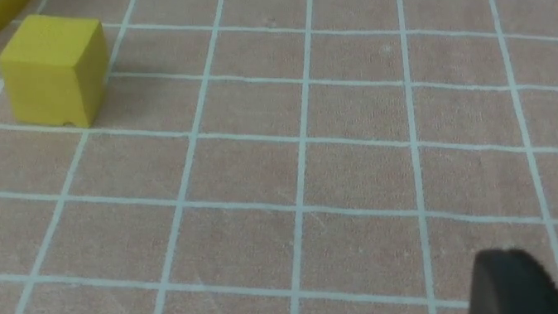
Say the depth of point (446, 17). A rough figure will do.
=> Point (446, 17) sits 39 centimeters from the camera.
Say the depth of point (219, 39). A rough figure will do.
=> Point (219, 39) sits 38 centimeters from the camera.
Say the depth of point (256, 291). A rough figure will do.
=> Point (256, 291) sits 27 centimeters from the camera.
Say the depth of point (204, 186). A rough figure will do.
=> Point (204, 186) sits 31 centimeters from the camera.
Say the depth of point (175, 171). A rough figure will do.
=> Point (175, 171) sits 31 centimeters from the camera.
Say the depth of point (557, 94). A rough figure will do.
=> Point (557, 94) sits 34 centimeters from the camera.
